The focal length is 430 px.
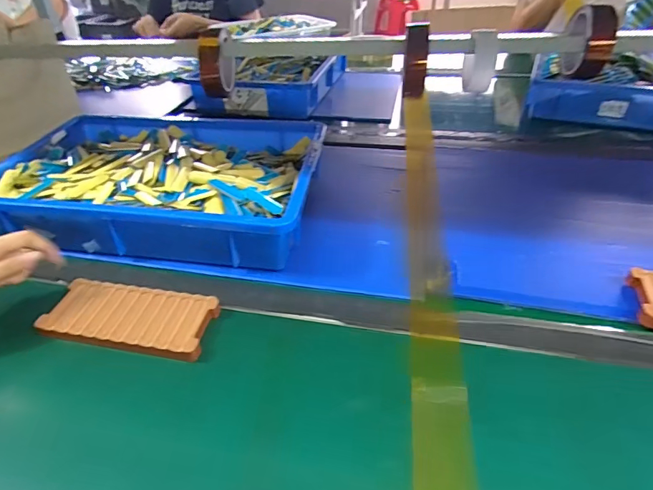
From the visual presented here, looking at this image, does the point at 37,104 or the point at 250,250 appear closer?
the point at 250,250

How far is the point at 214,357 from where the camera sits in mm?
402

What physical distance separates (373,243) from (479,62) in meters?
0.307

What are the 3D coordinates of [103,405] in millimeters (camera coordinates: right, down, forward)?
(-197, 141, 361)

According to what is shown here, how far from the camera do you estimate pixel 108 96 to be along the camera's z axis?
1126 mm

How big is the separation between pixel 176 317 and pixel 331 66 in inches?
32.02

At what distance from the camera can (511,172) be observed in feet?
2.845

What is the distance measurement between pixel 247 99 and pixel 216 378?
69.3 cm

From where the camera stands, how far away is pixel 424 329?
0.288 meters

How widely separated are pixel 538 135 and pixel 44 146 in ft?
3.164

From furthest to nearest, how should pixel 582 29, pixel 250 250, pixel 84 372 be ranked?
1. pixel 582 29
2. pixel 250 250
3. pixel 84 372

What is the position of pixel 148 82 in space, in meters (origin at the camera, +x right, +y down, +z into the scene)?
(-0.508, -0.463, 1.180)

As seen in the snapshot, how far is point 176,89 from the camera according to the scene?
3.964ft

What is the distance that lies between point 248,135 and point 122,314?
36.2 cm

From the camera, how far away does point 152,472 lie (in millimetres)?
316

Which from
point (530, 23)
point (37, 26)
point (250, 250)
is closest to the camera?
point (250, 250)

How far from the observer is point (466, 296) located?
0.486m

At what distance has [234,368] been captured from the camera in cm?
38.9

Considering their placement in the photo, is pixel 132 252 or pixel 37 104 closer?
pixel 132 252

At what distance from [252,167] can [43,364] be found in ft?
1.092

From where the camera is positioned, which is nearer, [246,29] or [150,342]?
[150,342]

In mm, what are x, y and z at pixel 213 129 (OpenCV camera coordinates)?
(-186, -188, 684)

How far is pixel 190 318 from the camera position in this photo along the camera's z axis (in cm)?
42.5
